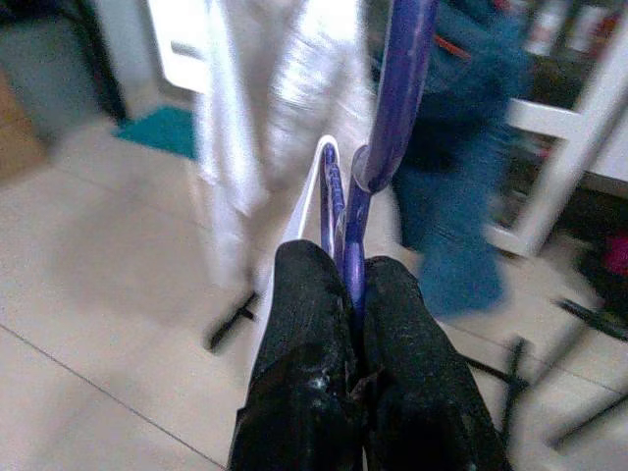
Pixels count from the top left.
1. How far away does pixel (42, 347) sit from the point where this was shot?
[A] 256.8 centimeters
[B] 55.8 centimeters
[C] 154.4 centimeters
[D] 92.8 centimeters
[D] 92.8 centimeters
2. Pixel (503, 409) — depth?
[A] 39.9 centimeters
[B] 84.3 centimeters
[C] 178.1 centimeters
[B] 84.3 centimeters
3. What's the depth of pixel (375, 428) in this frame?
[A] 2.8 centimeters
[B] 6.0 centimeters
[B] 6.0 centimeters
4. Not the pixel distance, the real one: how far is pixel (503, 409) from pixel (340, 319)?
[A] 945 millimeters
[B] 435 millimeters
[A] 945 millimeters
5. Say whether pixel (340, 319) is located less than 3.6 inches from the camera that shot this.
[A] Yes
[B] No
[A] Yes
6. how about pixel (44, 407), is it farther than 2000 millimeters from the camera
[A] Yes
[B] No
[B] No
